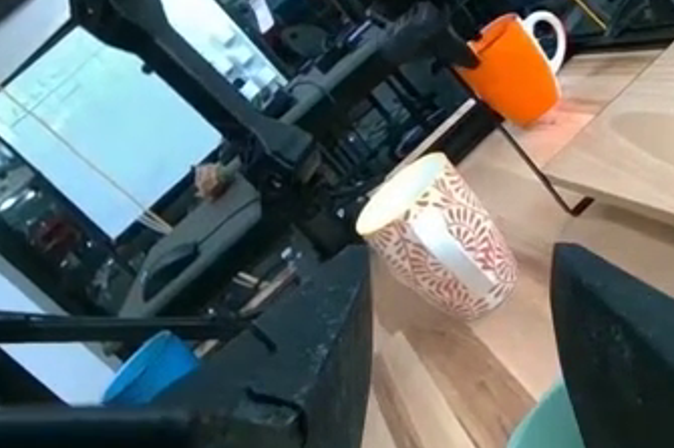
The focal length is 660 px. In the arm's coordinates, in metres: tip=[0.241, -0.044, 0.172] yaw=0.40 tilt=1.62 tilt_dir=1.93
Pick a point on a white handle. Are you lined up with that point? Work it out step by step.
White handle: pixel (427, 226)
Where the gripper would land, going straight down: below the image
Gap right in the image ≈ -0.076 m
Gap up in the image ≈ 0.308 m
Image right, in the arm's axes = (cos(yaw), sin(yaw)) = (cos(0.40), sin(0.40)) = (0.921, 0.389)
Image up, in the arm's axes = (-sin(yaw), cos(yaw)) = (-0.389, 0.921)
Move = gap right · image right + gap up · image up = -0.076 · (0.921, 0.389) + 0.308 · (-0.389, 0.921) = (-0.190, 0.254) m
Target = tip + move = (0.241, -0.044) + (-0.190, 0.254) = (0.051, 0.210) m
Length of the move = √((-0.190)² + 0.254²) = 0.317 m
Lined up (within 0.02 m)? 0.317 ≥ 0.02, so no
